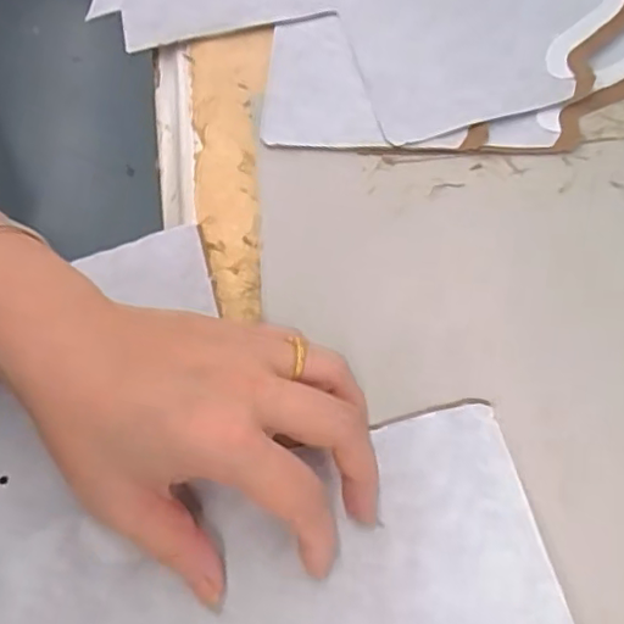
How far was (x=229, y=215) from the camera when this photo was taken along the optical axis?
0.368 metres

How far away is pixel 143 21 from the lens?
43.0 cm

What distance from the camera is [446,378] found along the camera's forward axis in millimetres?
323

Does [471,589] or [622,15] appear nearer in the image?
[471,589]

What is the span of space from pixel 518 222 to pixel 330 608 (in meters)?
0.207

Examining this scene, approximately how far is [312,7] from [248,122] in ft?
0.308

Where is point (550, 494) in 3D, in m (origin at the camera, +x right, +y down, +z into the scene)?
(0.102, 0.077, 0.301)

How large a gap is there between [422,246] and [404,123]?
74 mm

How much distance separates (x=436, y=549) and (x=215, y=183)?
0.214 meters

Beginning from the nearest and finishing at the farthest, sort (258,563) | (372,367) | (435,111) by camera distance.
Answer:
(258,563) → (372,367) → (435,111)

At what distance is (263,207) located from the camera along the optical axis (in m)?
0.371

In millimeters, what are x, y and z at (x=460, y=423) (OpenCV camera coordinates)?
(67, 50, 316)

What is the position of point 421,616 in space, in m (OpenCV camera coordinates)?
(0.044, 0.120, 0.283)

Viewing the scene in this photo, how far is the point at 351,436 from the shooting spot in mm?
275

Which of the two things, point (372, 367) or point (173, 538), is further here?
point (372, 367)

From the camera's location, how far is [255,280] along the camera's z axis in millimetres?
353

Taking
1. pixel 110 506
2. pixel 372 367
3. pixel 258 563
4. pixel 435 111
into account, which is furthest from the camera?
pixel 435 111

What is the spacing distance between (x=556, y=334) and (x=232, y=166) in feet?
0.622

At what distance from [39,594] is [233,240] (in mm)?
178

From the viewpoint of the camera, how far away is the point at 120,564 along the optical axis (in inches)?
11.16

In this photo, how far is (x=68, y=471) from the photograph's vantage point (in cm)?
26.4

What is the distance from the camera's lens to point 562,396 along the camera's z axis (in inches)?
12.56

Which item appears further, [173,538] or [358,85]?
[358,85]
